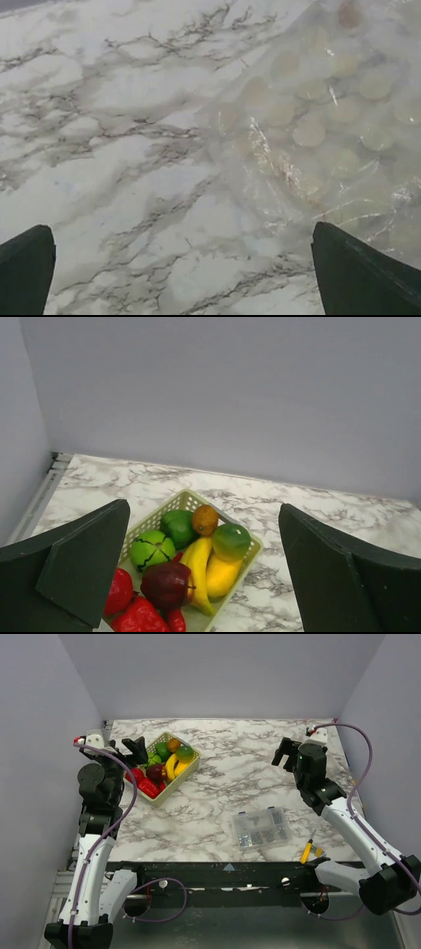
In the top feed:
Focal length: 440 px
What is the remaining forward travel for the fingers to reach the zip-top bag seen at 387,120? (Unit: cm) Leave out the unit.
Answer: 22.5
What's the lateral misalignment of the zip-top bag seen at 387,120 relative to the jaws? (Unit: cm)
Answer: 18.5 right
